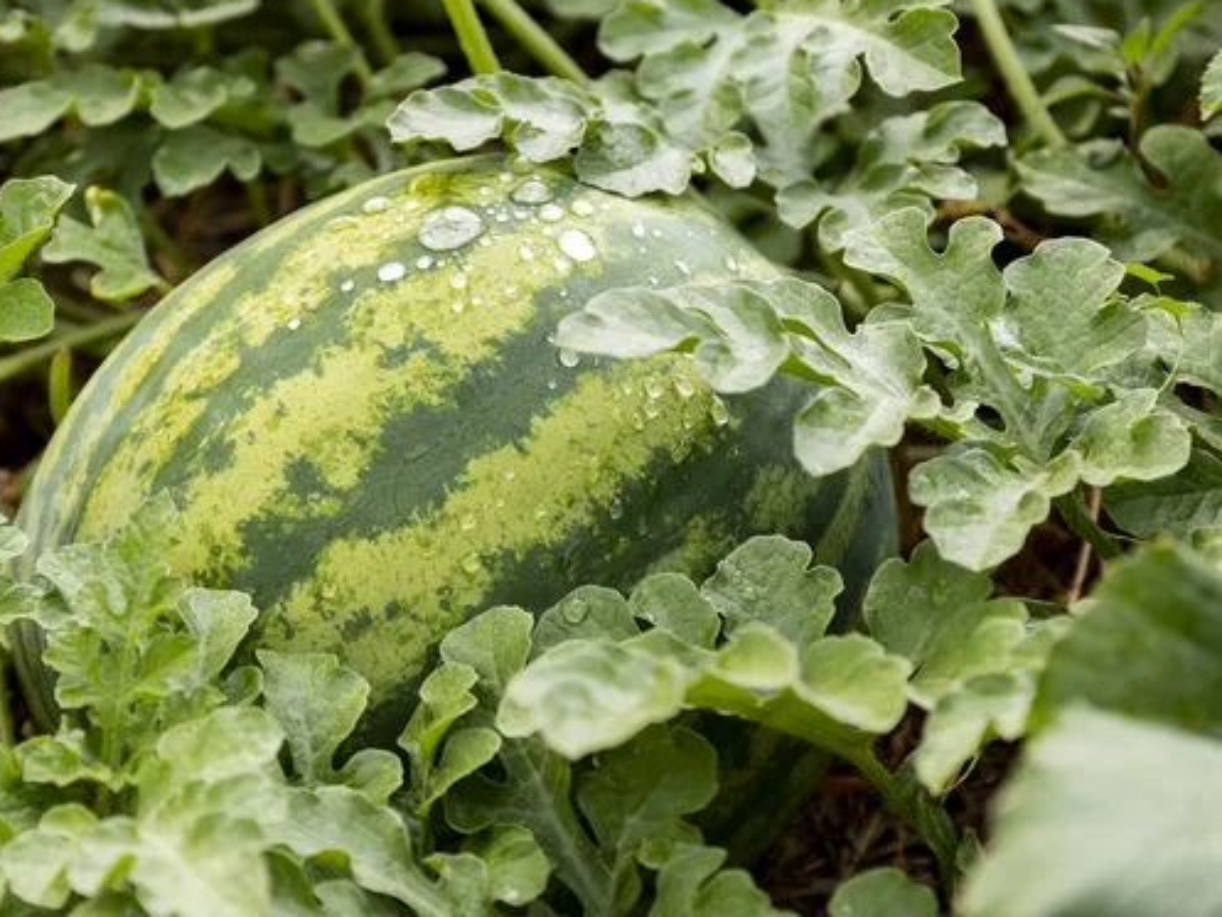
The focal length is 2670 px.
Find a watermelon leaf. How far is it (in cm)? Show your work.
Pixel: (106, 247)
Opposite edges: (67, 215), (143, 291)
Span in pixels = sqrt((143 - 67)^2 + (291 - 215)^2) = 107 px
Physical span ≈ 3.6 cm
Distance from the camera = focal length * physical span / span in pixels = 2670 * 3.6 / 107 = 89.8 cm
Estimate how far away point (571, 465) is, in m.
0.752
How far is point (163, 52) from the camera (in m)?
1.085
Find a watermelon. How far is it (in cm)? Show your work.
Pixel: (446, 431)
Opposite edges: (70, 416), (881, 460)
Span in pixels = sqrt((881 - 70)^2 + (460 - 416)^2) = 812 px
Physical span ≈ 23.3 cm
Distance from the camera = focal length * physical span / span in pixels = 2670 * 23.3 / 812 = 76.6 cm
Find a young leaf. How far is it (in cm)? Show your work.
Pixel: (896, 170)
Opposite edges: (788, 222), (999, 119)
Span in pixels = sqrt((999 - 788)^2 + (222 - 119)^2) = 235 px
Physical span ≈ 7.5 cm
Distance from the camera = focal length * physical span / span in pixels = 2670 * 7.5 / 235 = 85.2 cm
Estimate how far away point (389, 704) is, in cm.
75.3
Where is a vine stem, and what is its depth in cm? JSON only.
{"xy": [6, 369], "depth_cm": 97.0}
